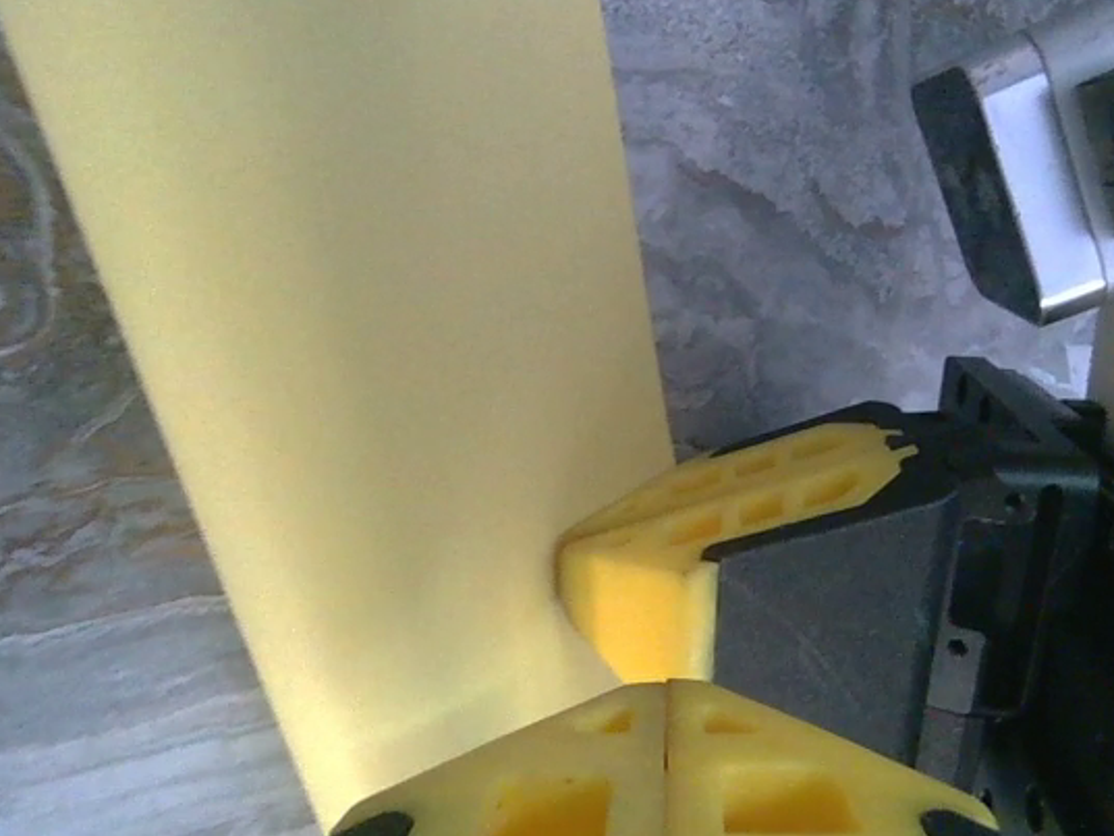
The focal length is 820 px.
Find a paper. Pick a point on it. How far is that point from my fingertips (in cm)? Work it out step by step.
Where the fingertips would meet: pixel (660, 728), depth ≈ 9.3 cm
Paper: pixel (351, 191), depth ≈ 11.4 cm
Forward = object depth - fingertip depth = 11.4 - 9.3 = 2.1 cm
Right of the fingertips ≈ -4.3 cm
Down from the fingertips ≈ -6.7 cm
Distance = √(forward² + right² + down²) = √(2.1² + (-4.3)² + (-6.7)²) = 8.2 cm
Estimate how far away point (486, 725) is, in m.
0.148
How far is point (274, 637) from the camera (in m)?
0.119
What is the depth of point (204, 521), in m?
0.110
